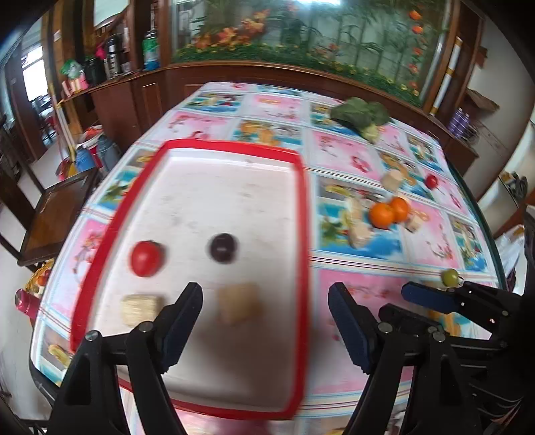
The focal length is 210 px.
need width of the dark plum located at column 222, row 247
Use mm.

~27 mm

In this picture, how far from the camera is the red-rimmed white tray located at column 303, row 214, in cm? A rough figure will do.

~21 cm

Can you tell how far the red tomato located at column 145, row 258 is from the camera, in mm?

~157 mm

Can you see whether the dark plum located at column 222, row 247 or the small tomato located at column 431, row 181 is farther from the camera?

the small tomato

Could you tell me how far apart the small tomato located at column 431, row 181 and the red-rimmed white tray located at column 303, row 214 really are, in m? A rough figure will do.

~0.33 m

